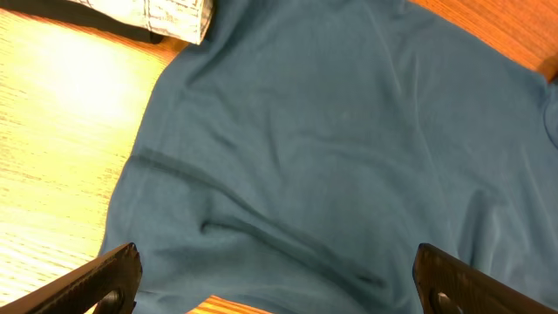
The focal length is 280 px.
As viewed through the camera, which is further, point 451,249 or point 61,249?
point 451,249

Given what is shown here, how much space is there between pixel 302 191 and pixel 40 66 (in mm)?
264

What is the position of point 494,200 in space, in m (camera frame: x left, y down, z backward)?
(-0.283, 0.055, -0.367)

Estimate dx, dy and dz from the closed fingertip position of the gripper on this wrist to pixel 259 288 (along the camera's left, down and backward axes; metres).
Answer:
(0.020, 0.103, -0.200)

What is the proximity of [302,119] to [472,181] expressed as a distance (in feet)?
0.787

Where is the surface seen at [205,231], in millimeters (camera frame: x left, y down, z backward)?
(73, 73, -280)

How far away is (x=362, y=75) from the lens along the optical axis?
313mm

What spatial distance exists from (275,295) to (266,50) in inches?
10.07

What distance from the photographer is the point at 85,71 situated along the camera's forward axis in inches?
9.79

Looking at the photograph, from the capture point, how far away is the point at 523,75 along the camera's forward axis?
0.368 meters

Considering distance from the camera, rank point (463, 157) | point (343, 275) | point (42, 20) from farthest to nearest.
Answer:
point (463, 157), point (343, 275), point (42, 20)

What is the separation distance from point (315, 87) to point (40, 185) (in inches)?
10.69

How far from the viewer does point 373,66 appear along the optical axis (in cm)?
31.6

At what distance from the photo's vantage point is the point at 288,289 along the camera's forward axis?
30.3 cm

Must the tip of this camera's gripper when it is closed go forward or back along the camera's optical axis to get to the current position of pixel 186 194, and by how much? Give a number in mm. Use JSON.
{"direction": "forward", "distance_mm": 179}

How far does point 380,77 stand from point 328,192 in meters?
0.143

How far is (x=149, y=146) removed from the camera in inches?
10.41

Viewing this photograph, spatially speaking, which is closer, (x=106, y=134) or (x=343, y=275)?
(x=106, y=134)

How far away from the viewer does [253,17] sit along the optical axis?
0.282m

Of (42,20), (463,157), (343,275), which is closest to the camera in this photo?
(42,20)

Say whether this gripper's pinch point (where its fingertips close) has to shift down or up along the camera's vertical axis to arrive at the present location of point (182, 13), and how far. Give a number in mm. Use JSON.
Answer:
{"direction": "up", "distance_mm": 141}

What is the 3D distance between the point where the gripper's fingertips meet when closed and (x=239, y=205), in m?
0.196

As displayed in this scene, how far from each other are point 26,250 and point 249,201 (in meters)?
0.199

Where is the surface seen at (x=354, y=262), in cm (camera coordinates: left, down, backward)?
(-8.6, 12.0, -32.1)

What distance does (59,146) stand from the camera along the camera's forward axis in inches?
9.71

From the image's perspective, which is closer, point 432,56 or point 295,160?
point 295,160

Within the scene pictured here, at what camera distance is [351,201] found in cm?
31.7
